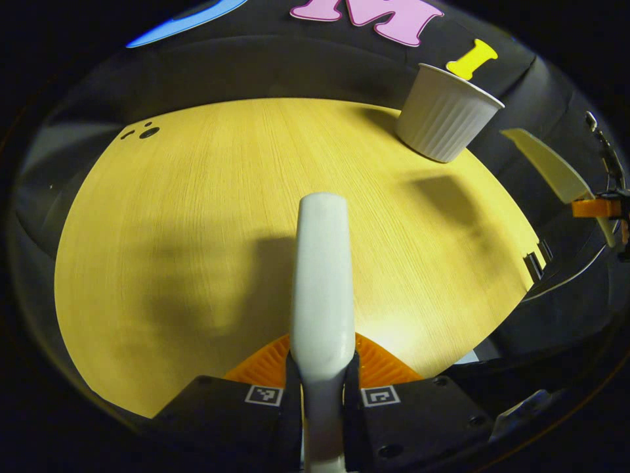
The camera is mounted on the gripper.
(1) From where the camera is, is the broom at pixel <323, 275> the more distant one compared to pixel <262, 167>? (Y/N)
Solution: N
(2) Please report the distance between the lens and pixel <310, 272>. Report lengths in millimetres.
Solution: 120 mm
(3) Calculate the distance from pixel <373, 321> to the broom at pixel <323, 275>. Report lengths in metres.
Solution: 0.136 m
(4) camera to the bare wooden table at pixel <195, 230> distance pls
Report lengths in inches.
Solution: 9.2 in
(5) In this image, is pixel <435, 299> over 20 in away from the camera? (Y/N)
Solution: N
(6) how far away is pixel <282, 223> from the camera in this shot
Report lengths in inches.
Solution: 10.3 in
